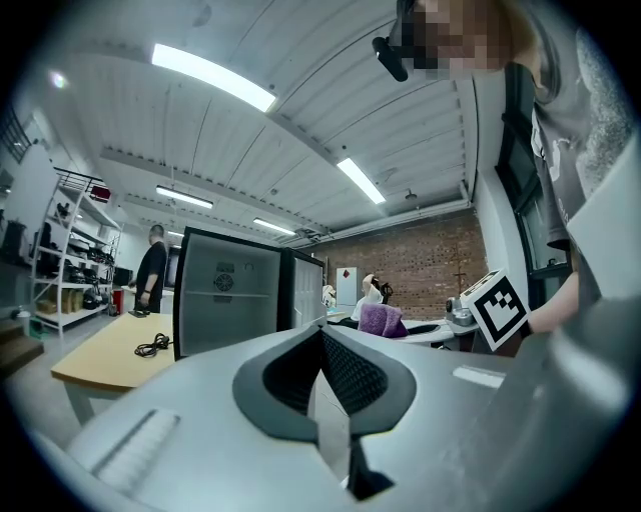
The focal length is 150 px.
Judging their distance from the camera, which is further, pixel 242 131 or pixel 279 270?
pixel 242 131

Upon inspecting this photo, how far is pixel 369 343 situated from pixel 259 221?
3.717m

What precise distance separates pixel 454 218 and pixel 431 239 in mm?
669

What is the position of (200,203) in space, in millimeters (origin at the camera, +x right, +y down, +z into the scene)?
(-2362, -992, 2444)

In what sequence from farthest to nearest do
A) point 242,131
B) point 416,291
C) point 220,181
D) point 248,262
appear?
point 416,291 > point 220,181 > point 242,131 > point 248,262

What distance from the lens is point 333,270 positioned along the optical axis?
424.8 centimetres

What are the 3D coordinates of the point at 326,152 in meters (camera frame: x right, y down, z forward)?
(0.073, -1.377, 1.827)

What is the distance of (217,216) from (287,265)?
13.930ft

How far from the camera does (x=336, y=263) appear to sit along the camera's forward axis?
421.6 cm

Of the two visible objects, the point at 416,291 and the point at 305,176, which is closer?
the point at 305,176

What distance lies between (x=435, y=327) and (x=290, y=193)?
10.299ft

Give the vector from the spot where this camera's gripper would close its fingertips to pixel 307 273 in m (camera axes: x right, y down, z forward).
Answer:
(-0.078, 0.057, 0.717)

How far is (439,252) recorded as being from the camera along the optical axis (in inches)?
102.85

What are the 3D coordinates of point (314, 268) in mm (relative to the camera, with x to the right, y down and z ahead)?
(-34, 91, 913)

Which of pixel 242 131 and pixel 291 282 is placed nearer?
pixel 291 282

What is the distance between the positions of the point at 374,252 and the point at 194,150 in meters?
4.038

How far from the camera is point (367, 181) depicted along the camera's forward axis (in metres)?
1.960

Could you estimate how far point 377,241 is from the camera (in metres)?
3.549

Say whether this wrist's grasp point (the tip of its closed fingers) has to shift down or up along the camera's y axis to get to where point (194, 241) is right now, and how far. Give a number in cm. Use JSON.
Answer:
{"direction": "up", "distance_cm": 9.6}

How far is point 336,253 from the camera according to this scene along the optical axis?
4.279m

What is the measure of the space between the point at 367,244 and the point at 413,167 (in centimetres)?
209.5

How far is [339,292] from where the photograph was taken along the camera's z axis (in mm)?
3356

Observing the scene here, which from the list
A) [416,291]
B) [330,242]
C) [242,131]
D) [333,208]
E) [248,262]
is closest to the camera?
[248,262]

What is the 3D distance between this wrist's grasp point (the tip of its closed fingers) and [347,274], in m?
3.315

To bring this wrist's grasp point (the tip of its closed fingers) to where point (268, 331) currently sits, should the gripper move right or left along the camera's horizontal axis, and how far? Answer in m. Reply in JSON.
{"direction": "left", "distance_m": 0.243}

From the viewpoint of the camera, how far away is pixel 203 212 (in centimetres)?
344.3

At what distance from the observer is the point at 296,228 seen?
14.523ft
